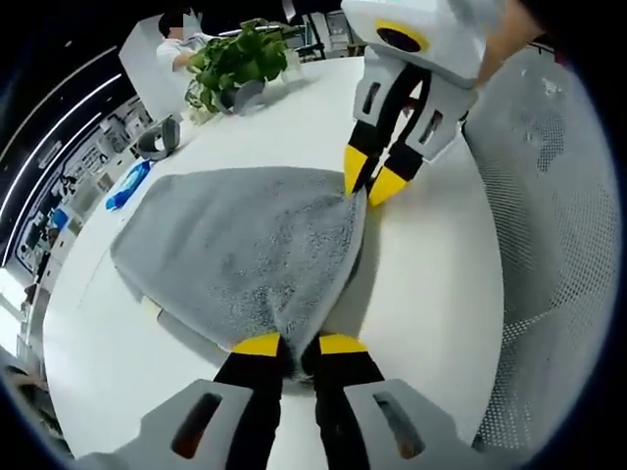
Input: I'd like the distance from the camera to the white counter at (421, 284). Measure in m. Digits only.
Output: 0.123
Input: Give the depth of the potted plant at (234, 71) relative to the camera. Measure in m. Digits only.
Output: 0.422
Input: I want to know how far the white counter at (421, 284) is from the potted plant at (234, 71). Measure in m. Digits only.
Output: 0.652
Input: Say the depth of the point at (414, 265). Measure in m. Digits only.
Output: 0.132
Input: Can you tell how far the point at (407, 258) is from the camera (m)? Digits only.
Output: 0.137
